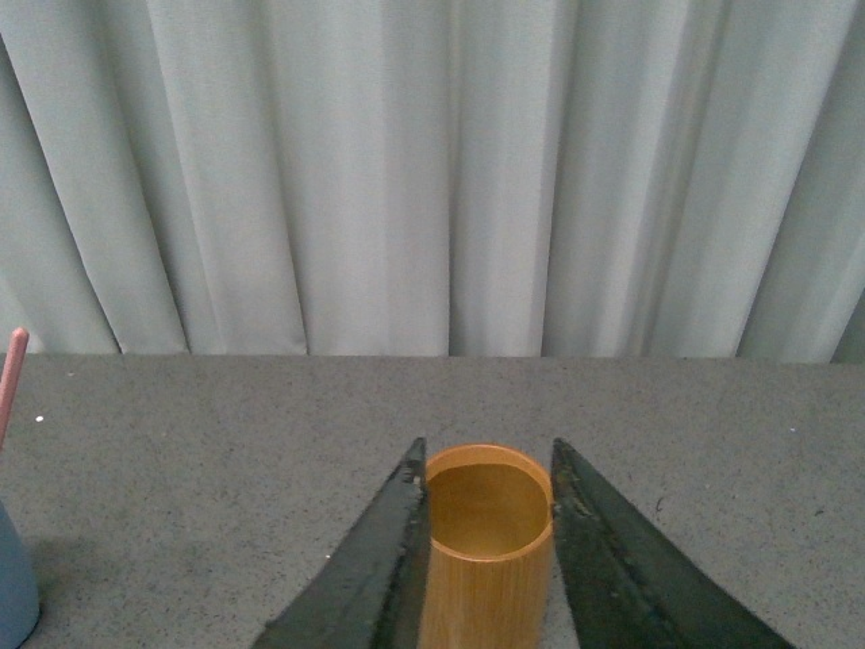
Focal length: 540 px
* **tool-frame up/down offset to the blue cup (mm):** down 261
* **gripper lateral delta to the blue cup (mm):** left 270
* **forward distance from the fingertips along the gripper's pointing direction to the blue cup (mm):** 127
